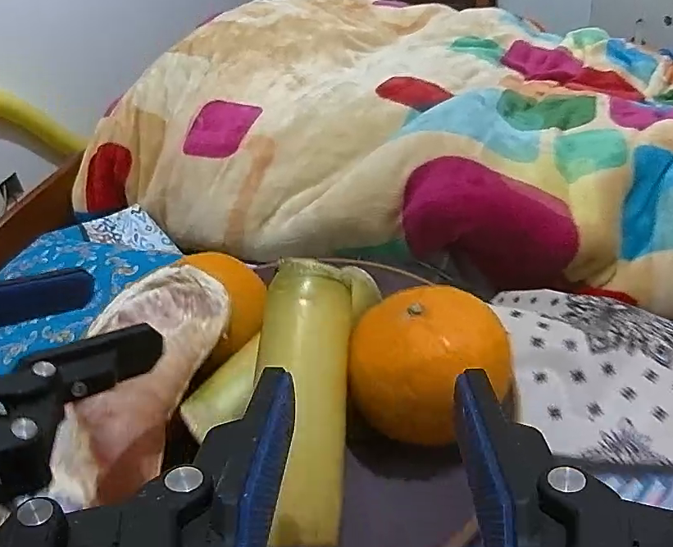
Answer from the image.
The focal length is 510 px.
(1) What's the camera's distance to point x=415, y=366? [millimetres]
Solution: 174 mm
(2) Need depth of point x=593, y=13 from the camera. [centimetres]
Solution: 129.4 cm
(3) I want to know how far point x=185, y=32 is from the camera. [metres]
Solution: 1.699 m
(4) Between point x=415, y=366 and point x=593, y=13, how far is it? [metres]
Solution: 1.603 m
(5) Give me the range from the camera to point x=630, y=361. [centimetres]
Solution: 21.5 cm
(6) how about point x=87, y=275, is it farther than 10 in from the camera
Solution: no
